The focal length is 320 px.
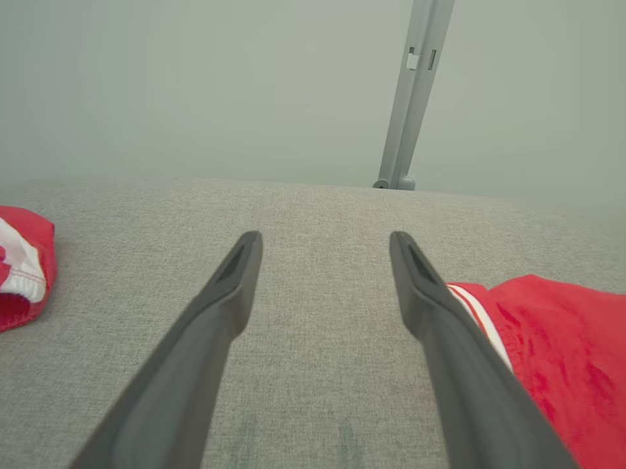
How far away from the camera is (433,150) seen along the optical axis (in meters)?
0.69

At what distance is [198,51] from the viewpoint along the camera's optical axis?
0.55 meters

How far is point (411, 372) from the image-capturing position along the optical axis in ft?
0.61

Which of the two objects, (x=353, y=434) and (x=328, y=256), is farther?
(x=328, y=256)

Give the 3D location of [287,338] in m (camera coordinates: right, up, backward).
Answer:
(-0.015, -0.065, -0.200)

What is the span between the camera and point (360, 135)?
0.65 m

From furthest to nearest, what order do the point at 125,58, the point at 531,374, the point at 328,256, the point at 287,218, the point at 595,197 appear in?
the point at 595,197, the point at 125,58, the point at 287,218, the point at 328,256, the point at 531,374

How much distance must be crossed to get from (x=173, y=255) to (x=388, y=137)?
0.54 meters

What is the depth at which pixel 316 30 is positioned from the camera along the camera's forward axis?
539mm

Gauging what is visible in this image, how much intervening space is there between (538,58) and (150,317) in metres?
0.76

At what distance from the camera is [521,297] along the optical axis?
19.5 centimetres

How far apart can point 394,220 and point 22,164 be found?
0.80m

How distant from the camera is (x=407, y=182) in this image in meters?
0.73

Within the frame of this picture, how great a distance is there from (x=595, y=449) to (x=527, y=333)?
0.06 meters

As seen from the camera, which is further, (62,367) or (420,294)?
(62,367)

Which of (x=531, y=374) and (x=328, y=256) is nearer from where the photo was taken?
(x=531, y=374)

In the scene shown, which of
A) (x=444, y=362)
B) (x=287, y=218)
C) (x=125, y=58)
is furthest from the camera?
(x=125, y=58)

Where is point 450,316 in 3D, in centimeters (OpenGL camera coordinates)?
(3.2, -1.9, -7.4)

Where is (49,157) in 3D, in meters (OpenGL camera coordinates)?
(-0.560, 0.165, -0.660)

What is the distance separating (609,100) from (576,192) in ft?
0.72

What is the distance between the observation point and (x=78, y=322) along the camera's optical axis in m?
0.20

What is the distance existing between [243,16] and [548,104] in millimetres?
619

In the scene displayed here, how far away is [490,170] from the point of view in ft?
2.35
